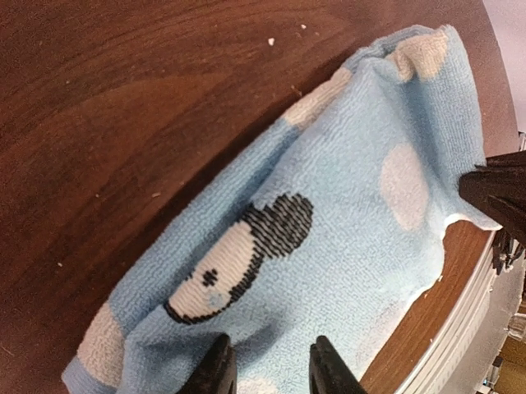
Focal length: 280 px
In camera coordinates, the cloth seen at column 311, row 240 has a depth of 99 millimeters.
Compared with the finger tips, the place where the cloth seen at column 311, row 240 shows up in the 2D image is higher.
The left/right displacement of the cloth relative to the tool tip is 14 millimeters to the right.
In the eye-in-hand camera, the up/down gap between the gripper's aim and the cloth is 34 millimeters up.
